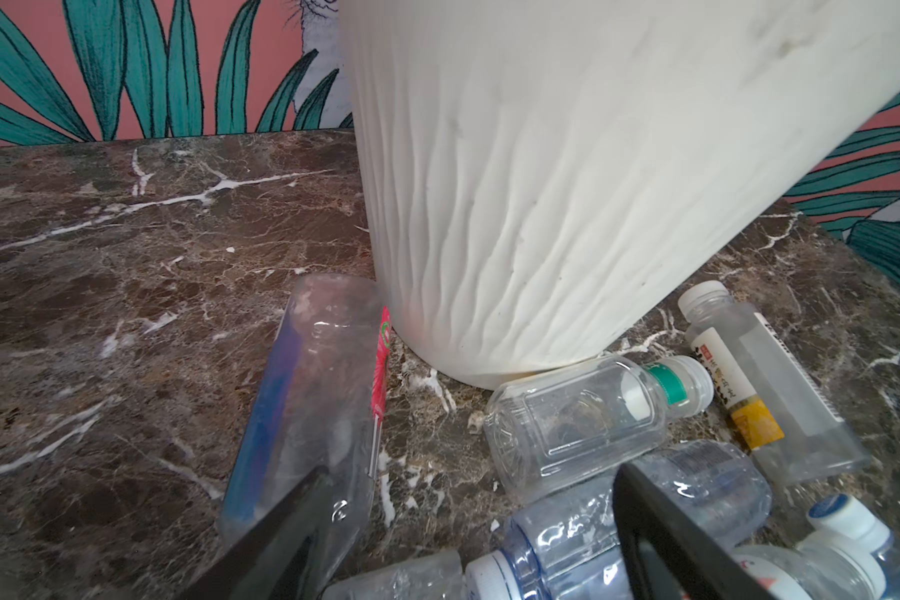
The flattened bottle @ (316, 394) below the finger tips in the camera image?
no
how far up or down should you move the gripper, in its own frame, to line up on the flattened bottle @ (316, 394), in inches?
1.4 down
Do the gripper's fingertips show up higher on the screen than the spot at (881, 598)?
yes
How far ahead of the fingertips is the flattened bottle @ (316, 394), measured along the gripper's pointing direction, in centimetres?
7.3
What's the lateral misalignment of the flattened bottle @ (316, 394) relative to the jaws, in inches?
3.1 to the left
